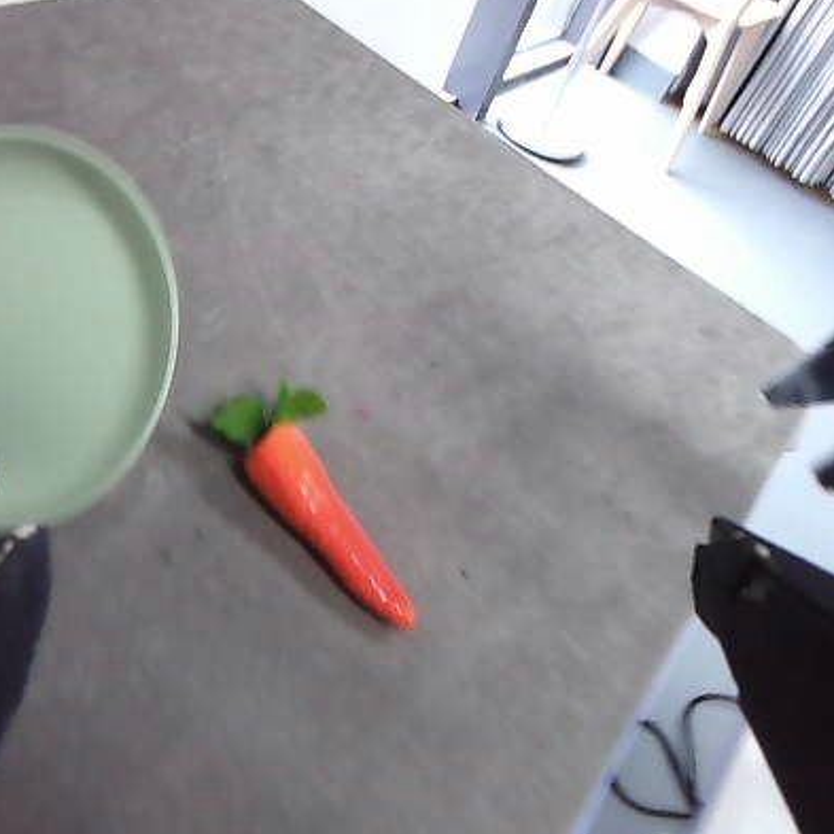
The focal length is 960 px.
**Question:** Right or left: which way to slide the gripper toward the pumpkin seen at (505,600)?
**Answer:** No pumpkin in this image

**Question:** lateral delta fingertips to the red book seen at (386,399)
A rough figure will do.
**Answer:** Not found

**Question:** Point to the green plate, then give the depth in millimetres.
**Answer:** (15,325), 519 millimeters

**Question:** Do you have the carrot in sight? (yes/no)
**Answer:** Yes

